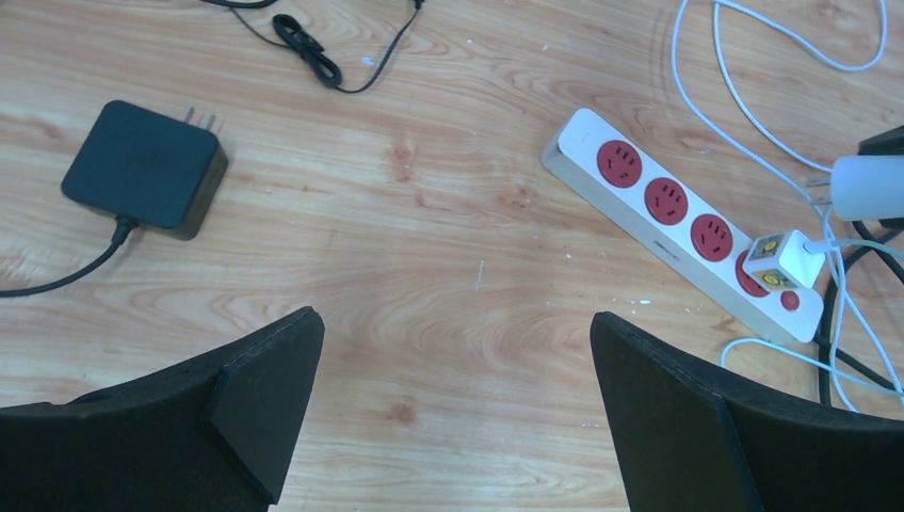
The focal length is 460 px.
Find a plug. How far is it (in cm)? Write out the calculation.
Pixel: (145, 173)
Edge pixels: (129, 218), (164, 116)
Apparent size = √((164 − 129)² + (218 − 116)²) = 108 px
Physical size ≈ 6.1 cm
Distance = focal length × physical size / apparent size = 460 × 6.1 / 108 = 26.0 cm
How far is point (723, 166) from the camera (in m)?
0.397
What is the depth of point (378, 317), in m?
0.297
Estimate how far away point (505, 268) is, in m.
0.327
